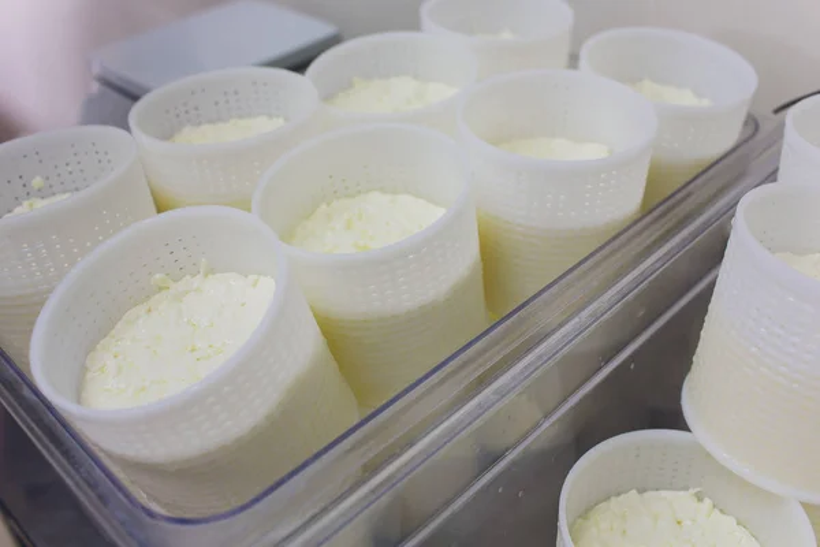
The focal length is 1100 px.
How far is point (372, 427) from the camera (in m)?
0.430
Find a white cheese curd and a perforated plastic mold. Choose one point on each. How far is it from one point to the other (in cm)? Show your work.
White cheese curd: at (174, 338), depth ~ 44.3 cm
Perforated plastic mold: at (220, 406), depth ~ 40.3 cm
Gap in the image plane ~ 3.4 cm
Depth gap = 44.3 - 40.3 = 4.0 cm
Total distance = sqrt(gap in the image plane**2 + depth gap**2) = sqrt(3.4**2 + 4.0**2) = 5.2 cm
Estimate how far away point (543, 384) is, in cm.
47.8
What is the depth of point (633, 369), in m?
0.534
